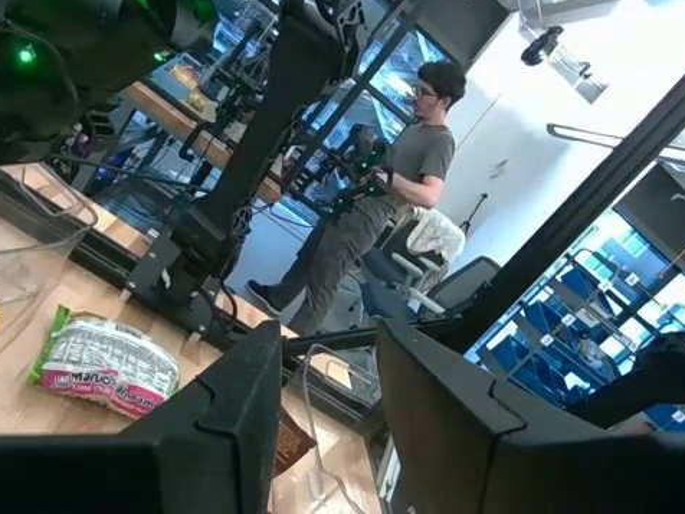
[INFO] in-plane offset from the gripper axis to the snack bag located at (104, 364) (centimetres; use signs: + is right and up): [-18.7, -18.3]
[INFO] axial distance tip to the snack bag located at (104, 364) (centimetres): 27.4
